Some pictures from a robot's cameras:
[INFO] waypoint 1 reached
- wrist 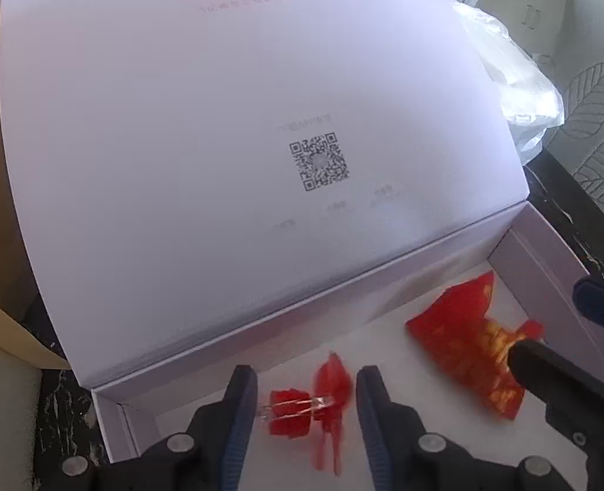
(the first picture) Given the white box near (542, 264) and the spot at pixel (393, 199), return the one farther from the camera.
The white box near (542, 264).
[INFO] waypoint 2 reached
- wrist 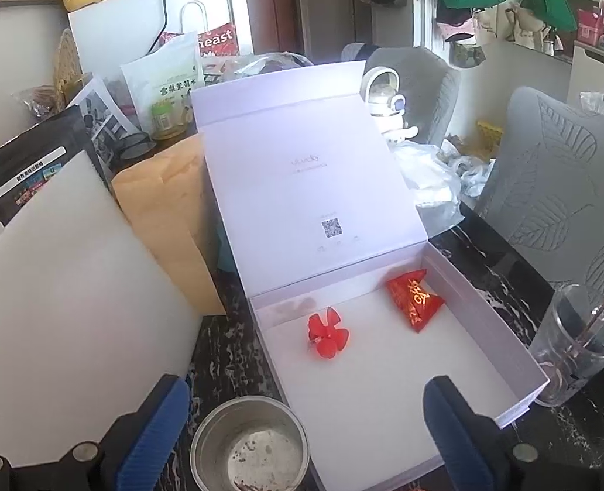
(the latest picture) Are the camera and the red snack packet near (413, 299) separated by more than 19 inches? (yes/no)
No.
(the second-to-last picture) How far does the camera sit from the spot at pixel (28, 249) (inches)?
4.0 inches.
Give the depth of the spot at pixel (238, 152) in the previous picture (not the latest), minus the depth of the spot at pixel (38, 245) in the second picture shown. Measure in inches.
-3.6 inches.
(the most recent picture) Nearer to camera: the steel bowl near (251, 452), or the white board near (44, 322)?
The white board.
